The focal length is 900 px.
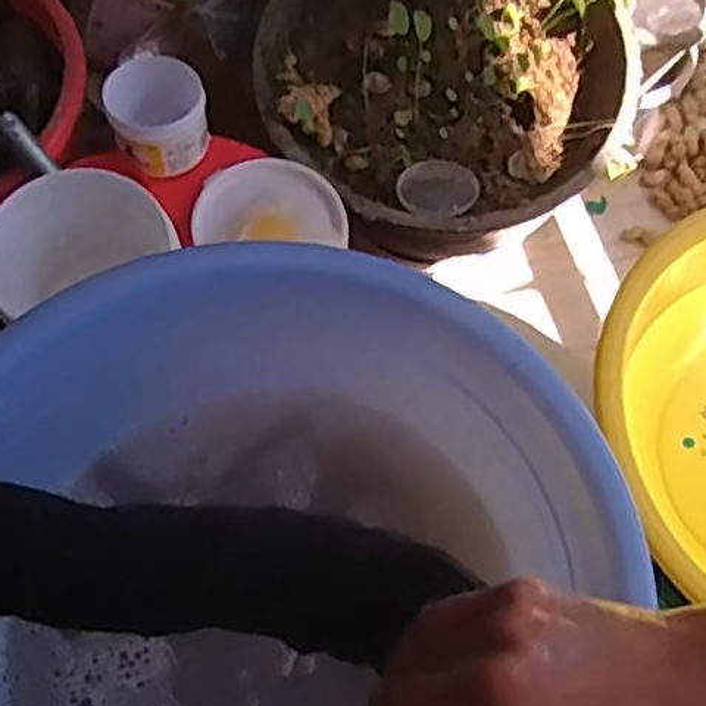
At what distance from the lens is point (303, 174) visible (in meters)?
0.767

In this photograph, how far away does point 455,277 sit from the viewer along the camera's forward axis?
3.254 ft

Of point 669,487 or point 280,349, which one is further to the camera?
point 669,487

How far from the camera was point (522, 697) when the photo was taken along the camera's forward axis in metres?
0.253

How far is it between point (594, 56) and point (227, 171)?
1.211 feet

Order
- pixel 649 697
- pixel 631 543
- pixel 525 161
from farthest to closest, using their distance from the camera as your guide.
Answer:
pixel 525 161
pixel 631 543
pixel 649 697

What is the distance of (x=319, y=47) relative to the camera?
0.871 metres

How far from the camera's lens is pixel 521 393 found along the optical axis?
522mm

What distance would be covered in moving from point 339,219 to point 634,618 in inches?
20.14

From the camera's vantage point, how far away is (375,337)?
0.574 meters

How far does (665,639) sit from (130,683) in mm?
368

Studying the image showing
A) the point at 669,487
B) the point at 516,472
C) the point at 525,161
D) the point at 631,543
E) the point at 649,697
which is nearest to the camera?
the point at 649,697

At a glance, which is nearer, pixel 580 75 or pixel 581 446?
pixel 581 446

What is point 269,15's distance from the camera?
860mm

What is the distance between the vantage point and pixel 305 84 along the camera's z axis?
2.749ft

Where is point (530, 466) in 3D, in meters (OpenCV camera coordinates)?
(0.108, 0.070, 0.540)

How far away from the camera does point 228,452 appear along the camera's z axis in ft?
1.960

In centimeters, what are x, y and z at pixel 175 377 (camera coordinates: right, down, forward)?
(-11.2, 1.6, 57.0)

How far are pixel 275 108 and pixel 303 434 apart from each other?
0.347 metres

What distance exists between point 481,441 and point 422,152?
0.370m

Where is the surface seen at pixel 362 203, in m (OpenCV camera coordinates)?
(0.009, -0.127, 0.785)

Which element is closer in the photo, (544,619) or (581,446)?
(544,619)

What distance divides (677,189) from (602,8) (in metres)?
0.257
